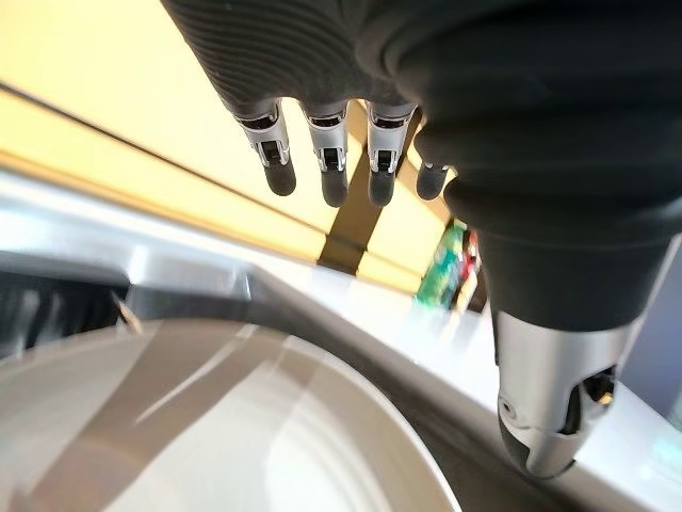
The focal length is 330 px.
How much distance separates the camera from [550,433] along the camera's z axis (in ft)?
0.265

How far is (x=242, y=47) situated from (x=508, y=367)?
0.318 feet

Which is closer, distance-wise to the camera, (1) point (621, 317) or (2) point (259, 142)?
(1) point (621, 317)

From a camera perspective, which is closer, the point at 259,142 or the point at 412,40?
the point at 412,40

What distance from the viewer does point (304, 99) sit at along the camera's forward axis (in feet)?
0.311

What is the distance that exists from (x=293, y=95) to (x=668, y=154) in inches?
3.29

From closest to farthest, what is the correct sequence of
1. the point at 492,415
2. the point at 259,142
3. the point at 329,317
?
the point at 259,142, the point at 492,415, the point at 329,317

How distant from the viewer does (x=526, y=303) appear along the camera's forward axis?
0.064 m

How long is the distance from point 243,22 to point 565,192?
7.1 centimetres

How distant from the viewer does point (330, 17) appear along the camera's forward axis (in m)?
0.060

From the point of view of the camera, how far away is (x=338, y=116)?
5.36 inches

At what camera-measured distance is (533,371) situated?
73 millimetres

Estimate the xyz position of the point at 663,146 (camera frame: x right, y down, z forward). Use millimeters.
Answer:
(42, -17, 44)

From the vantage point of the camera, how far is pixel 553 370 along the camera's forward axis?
69 mm

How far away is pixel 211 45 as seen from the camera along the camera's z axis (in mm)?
80

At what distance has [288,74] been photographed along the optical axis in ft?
0.272

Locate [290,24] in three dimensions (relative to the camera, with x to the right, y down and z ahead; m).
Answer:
(-0.012, -0.050, 0.066)

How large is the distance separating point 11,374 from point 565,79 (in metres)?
0.189

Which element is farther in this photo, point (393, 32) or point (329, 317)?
point (329, 317)

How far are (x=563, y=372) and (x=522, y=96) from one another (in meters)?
0.054

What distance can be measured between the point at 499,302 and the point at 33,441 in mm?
179

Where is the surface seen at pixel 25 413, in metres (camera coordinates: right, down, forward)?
(-0.128, 0.054, 0.130)

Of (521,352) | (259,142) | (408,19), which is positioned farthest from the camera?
(259,142)
